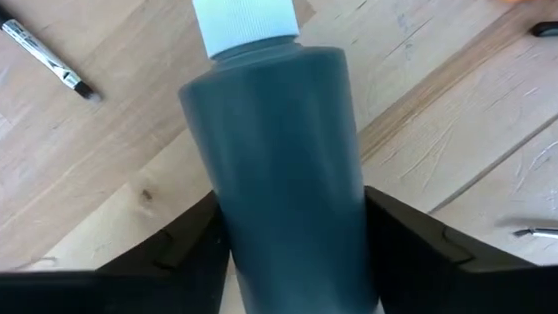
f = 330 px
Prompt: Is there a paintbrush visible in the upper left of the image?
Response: Yes, a paintbrush is visible in the upper left.

Prompt: Estimate the distance from the camera to the spot at 123,197. Use a full sentence.
Response: From the viewpoint of this photo, the spot at 123,197 is 128 millimeters away.

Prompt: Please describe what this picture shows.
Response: The picture shows a dark blue bottle with a pale cap between two black gripper fingers, above a scratched wooden surface on which a few small items, including a brush, are lying.

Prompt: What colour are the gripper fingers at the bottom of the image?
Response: The gripper fingers are black.

Prompt: how far away is the grey-blue paint bottle @ 281,171 from the camera in this shot
Use a full sentence.
Response: As far as I can tell, the grey-blue paint bottle @ 281,171 is 77 millimeters from the camera.

Prompt: How much distance lies between the spot at 324,143 and the grey-blue paint bottle @ 281,171, point to point? Use a full sentence.
Response: distance from the spot at 324,143 to the grey-blue paint bottle @ 281,171 is roughly 12 millimeters

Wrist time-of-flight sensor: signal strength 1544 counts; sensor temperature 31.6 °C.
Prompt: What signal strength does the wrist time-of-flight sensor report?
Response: 1544 counts.

Prompt: Estimate how far from the lens the spot at 339,278 is. Use a full sentence.
Response: In camera coordinates, the spot at 339,278 has a depth of 84 millimeters.

